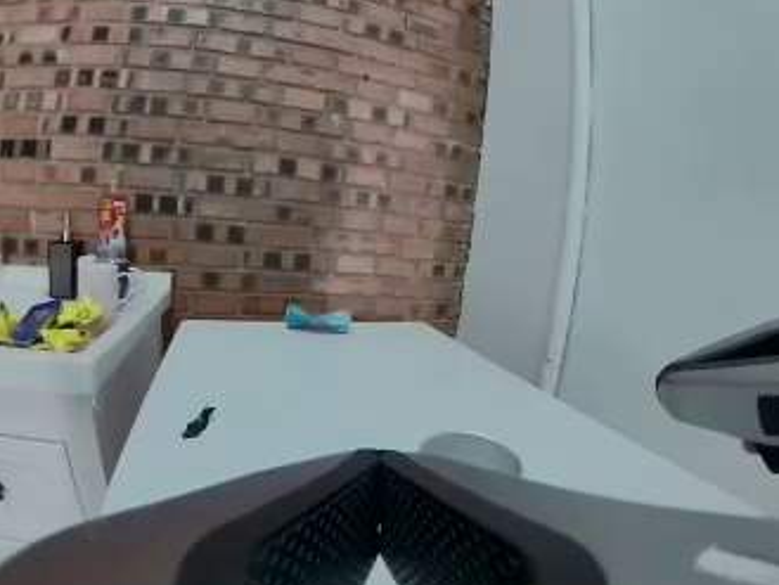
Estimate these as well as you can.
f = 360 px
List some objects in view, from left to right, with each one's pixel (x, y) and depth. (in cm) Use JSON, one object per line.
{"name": "black soap dispenser", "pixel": [65, 254], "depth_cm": 63.5}
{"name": "white cup", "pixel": [98, 280], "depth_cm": 60.5}
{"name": "blue cloth", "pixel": [297, 318], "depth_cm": 73.7}

